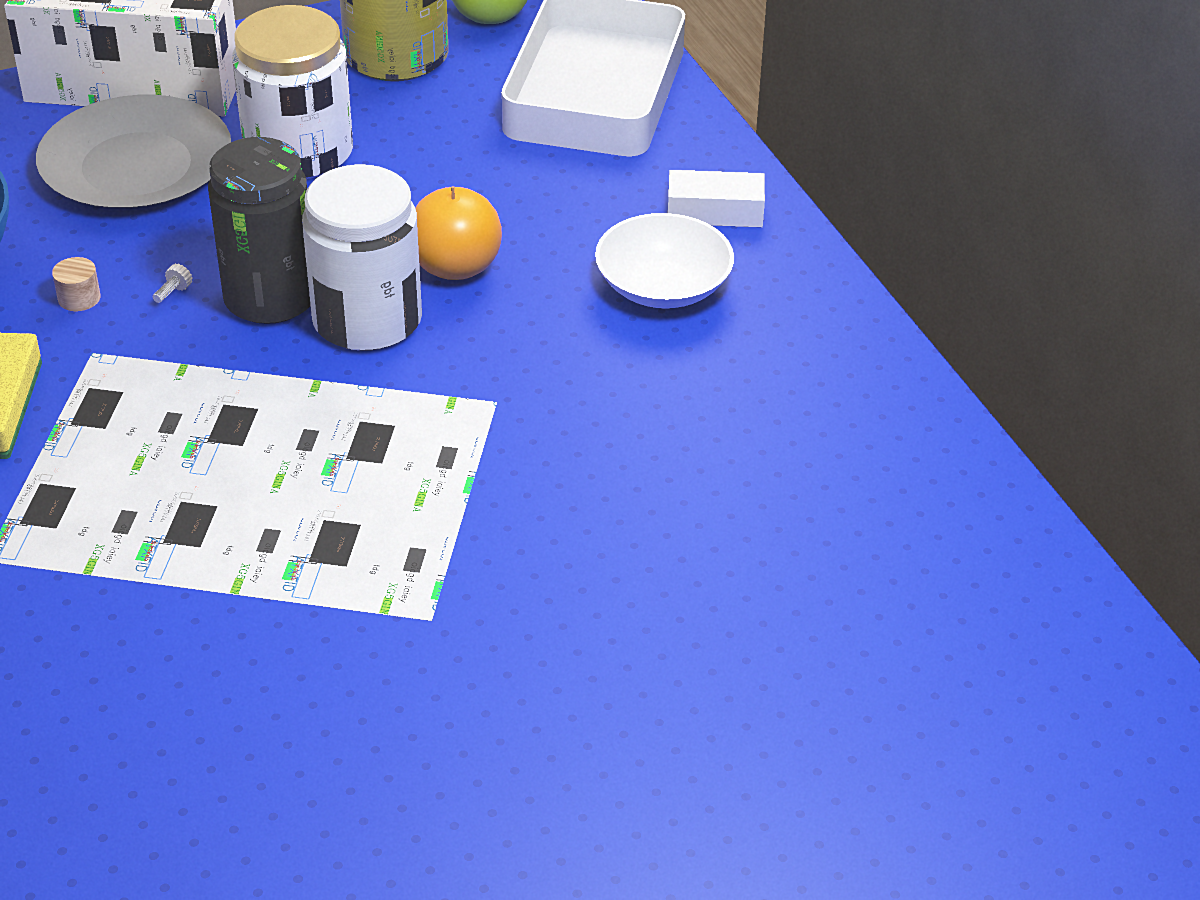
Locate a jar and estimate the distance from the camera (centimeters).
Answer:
(295, 84), 162.2 centimeters

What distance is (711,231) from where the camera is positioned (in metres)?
1.604

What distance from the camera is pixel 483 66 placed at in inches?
71.28

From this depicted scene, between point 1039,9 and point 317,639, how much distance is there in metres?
0.761

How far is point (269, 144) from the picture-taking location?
1.510 meters

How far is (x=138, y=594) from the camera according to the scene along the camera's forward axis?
53.69 inches

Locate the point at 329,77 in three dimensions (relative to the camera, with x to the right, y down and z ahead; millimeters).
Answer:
(-208, -286, 1635)

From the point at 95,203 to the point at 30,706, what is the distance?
1.591 ft

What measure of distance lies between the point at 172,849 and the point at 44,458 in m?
0.349

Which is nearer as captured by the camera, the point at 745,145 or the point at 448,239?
the point at 448,239

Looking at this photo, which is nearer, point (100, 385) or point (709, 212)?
point (100, 385)

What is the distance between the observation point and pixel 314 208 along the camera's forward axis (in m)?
1.473

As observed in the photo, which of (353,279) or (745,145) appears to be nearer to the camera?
(353,279)

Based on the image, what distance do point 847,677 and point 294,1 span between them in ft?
3.725

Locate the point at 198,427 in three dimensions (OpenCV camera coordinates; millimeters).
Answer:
(-279, -16, 1478)

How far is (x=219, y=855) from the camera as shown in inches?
47.95

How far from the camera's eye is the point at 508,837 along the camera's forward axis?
1230mm

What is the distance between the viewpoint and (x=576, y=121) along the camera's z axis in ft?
5.599
